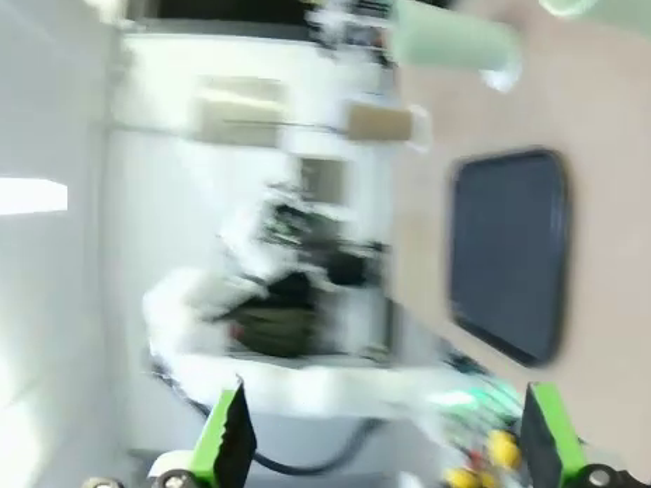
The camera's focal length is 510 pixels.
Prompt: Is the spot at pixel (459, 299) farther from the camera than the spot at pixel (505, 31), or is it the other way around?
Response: the spot at pixel (459, 299)

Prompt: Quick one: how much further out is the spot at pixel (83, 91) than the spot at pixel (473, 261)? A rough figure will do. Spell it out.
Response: two hundred sixty-seven centimetres

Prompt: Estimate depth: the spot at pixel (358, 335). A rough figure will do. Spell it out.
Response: four hundred sixty-seven centimetres

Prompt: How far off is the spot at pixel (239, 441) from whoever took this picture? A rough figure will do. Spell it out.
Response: twelve centimetres

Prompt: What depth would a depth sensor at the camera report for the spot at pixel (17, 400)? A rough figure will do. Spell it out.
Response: two hundred forty centimetres

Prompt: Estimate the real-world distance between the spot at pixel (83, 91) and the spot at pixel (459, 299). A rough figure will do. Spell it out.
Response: three hundred fifty-five centimetres

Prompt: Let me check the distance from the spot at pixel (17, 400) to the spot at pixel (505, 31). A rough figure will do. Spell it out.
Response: two hundred ninety-one centimetres

